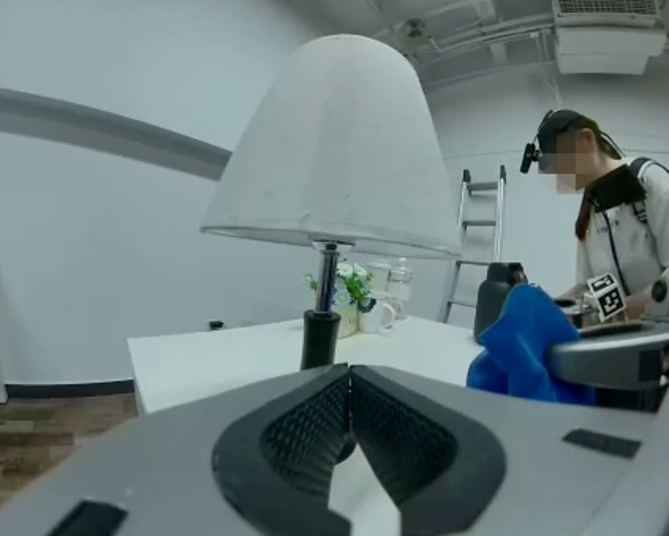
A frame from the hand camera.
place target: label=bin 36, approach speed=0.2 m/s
**Question:** does the lamp located at <336, 165> exceed 20 centimeters in distance from the camera
(yes/no)
**Answer:** no

**Question:** Estimate the distance that separates the lamp located at <336, 165> and pixel <312, 209>.
**Answer:** 2.8 centimeters

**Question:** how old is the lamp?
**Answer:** Can't tell its age from a photo.

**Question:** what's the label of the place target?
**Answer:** bin 36

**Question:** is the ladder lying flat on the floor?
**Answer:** No, the ladder is standing upright by the back wall.

**Question:** Hey, which is nearer the camera, pixel <201, 62> or pixel <554, 359>?
**Answer:** pixel <554, 359>

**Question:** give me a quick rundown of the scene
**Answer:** A lamp with a white shade stands in front of the gripper jaws, with a white table behind it holding flowers and a white mug. On the right, a person wearing a cap and head-mounted gear stands near a blue cloth and a dark bottle. A ladder stands by the back wall.

